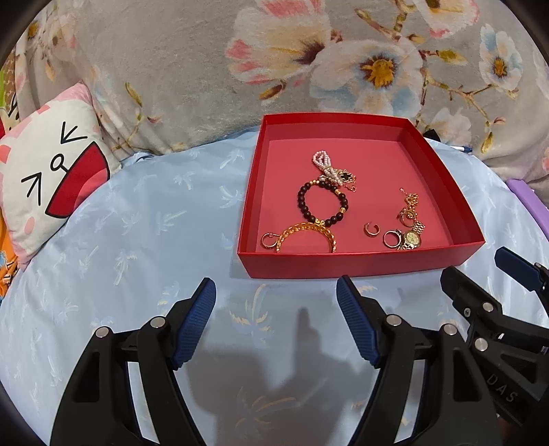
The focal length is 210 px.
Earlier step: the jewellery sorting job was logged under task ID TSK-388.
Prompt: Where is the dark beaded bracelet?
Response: The dark beaded bracelet is in the red tray.

Prompt: Tell me whether the point at [410, 238] is closer to the camera than the floral grey blanket at [309, 62].
Response: Yep

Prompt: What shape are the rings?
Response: The rings are round, like small hoops.

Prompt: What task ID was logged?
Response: The logged task ID was TSK-388.

Prompt: For this image, determine the depth of point [307, 343]. Measure in centimetres.
Response: 14.2 cm

Prompt: Estimate the depth separation of point [94, 215] relative to point [293, 41]. Measure in centimetres.
Response: 4.2 cm

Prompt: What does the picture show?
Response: A black gripper is in front of a red tray of jewellery on a pale blue leaf-patterned cloth, with a floral fabric behind it and a white and pink pillow to the left.

Prompt: Need depth of the shallow red box at [357, 264] from the camera. Measure in centimetres.
Response: 15.6 cm

